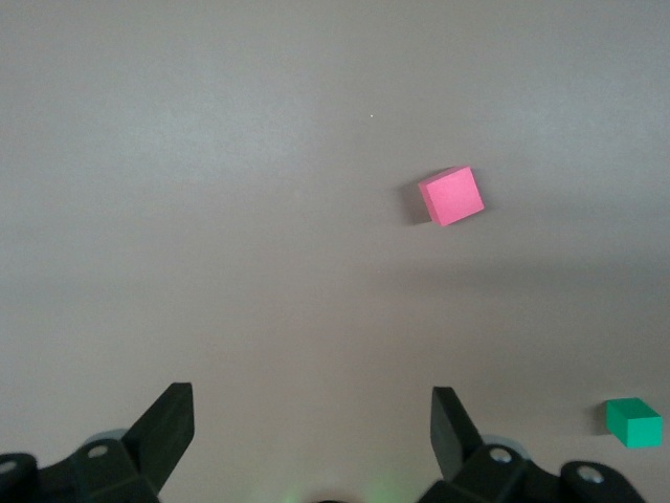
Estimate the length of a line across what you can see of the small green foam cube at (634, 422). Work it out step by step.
Real size: about 7.2 cm
Opposite edges: (634, 398), (634, 447)
Size in the image = 447 - 398 = 49 px
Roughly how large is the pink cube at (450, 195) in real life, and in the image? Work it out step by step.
Real size: about 6.5 cm
Opposite edges: (427, 205), (476, 186)
Size in the image = sqrt((476 - 427)^2 + (205 - 186)^2) = 53 px
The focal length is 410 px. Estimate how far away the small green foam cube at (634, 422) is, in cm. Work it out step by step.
Depth = focal length * real size / size in the image = 410 * 7.2 / 49 = 60.2 cm
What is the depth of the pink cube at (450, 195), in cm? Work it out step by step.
Depth = focal length * real size / size in the image = 410 * 6.5 / 53 = 50.3 cm
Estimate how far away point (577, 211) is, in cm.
57.8
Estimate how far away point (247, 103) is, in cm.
56.0
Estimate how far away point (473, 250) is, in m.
0.595
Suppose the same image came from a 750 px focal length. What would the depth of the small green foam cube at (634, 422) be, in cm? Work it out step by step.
Depth = focal length * real size / size in the image = 750 * 7.2 / 49 = 110.2 cm
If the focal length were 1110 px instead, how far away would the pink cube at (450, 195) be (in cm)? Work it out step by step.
Depth = focal length * real size / size in the image = 1110 * 6.5 / 53 = 136.1 cm
